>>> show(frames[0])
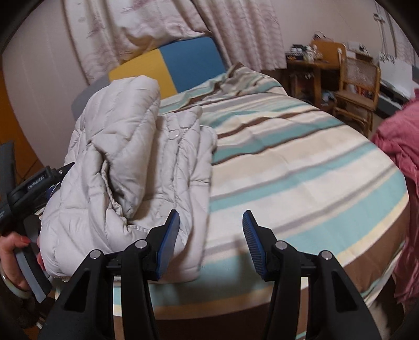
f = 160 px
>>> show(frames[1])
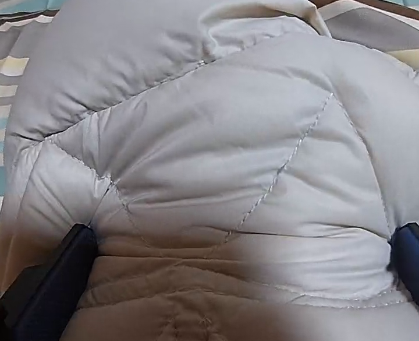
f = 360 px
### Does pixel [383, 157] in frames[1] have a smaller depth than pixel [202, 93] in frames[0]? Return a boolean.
true

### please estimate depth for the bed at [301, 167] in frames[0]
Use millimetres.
220 millimetres

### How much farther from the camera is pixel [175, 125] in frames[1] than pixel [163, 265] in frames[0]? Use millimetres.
21 millimetres

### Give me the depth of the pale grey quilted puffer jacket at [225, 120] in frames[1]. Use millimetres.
88 millimetres

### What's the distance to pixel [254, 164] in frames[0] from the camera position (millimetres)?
256 millimetres

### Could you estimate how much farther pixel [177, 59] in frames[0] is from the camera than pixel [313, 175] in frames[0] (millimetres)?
651 millimetres

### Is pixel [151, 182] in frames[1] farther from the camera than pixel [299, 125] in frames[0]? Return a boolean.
false

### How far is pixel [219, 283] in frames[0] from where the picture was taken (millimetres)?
140 millimetres

